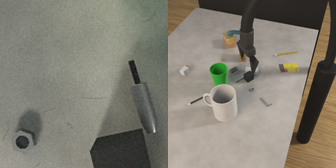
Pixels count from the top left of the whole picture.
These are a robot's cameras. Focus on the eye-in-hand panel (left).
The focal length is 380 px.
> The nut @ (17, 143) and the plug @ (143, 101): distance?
Around 0.08 metres, point to point.
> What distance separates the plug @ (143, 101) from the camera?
It's 0.21 metres away.
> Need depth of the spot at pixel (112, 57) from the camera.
I'd say 0.22 metres.
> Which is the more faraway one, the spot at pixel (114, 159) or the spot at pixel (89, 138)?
Probably the spot at pixel (89, 138).
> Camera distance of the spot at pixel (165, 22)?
Roughly 0.22 metres.
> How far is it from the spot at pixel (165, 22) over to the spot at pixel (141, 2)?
About 0.02 metres, straight-line.
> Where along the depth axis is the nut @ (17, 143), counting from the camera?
Looks like 0.23 metres.
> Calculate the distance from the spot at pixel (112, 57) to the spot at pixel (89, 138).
Estimated: 0.05 metres.
